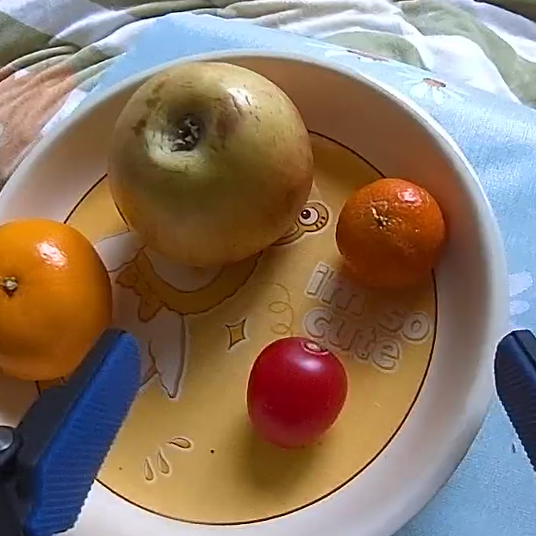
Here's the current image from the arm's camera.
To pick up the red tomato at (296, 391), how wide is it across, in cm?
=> ~2.9 centimetres
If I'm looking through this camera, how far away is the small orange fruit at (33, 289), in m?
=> ~0.138 metres
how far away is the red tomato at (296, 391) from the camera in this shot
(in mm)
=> ~136 millimetres
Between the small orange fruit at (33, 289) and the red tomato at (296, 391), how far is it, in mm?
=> ~89 millimetres
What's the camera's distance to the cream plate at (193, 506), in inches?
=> ~5.5 inches
